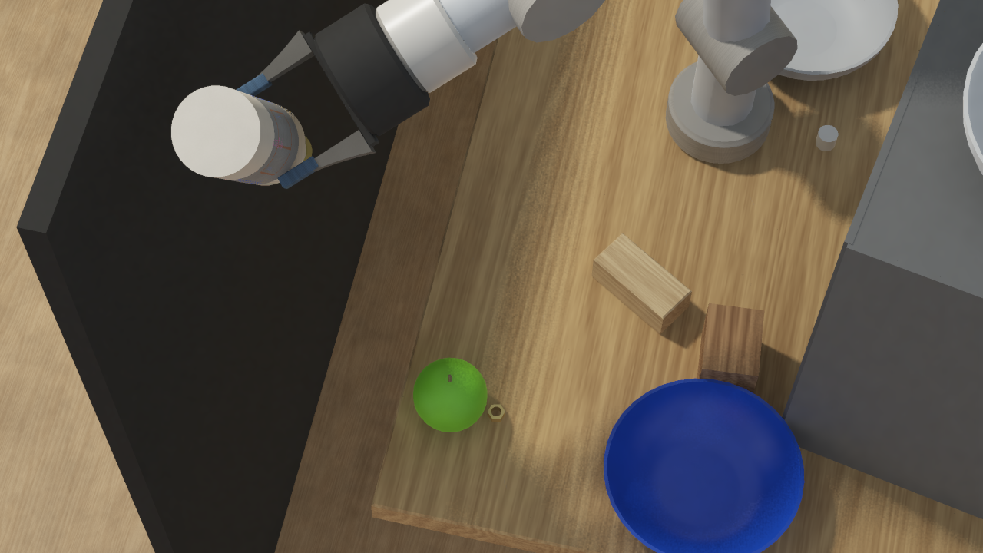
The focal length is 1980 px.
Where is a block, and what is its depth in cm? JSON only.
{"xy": [641, 283], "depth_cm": 168.3}
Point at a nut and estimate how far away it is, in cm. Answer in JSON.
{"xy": [498, 408], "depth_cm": 166.1}
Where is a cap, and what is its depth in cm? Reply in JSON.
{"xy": [826, 137], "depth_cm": 177.0}
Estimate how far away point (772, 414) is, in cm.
162.1
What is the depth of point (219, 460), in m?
1.942
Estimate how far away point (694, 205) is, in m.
1.756
